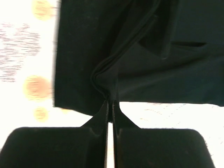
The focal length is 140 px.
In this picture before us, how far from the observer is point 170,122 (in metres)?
0.268

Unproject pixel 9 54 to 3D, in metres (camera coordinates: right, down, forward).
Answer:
(-0.133, -0.041, 0.176)

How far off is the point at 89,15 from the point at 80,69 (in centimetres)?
7.4

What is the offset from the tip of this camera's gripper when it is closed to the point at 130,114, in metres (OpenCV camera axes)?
(0.034, 0.033, 0.094)

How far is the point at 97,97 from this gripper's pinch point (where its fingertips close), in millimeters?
66

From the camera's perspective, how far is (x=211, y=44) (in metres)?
0.231

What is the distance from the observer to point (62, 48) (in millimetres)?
188

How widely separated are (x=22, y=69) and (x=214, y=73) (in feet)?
1.050

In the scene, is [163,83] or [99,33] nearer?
[99,33]

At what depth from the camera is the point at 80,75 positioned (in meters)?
0.200

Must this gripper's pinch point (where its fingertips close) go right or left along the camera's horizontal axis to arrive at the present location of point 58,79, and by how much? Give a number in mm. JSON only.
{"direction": "left", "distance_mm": 77}

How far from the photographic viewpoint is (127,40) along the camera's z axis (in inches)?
6.92

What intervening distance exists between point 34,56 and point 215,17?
0.923ft

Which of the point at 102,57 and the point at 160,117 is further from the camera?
the point at 160,117

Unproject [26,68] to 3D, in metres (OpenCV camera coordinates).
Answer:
(-0.116, -0.023, 0.186)

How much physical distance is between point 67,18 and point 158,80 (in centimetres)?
16.6

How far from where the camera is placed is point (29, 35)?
0.175 meters

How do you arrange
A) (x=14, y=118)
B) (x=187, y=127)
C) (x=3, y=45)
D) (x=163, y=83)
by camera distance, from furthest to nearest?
(x=187, y=127) → (x=163, y=83) → (x=14, y=118) → (x=3, y=45)

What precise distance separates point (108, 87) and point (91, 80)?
28 mm

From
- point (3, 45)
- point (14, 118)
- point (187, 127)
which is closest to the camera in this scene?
point (3, 45)

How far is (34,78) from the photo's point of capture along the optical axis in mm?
191

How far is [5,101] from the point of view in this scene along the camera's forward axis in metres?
0.191

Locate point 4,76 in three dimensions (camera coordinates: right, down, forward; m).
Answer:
(-0.144, -0.012, 0.183)

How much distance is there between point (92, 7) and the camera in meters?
0.180

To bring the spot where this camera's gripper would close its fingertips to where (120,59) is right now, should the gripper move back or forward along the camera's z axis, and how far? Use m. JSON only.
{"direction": "forward", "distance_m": 0.051}

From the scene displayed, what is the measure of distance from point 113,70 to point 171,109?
0.474 ft
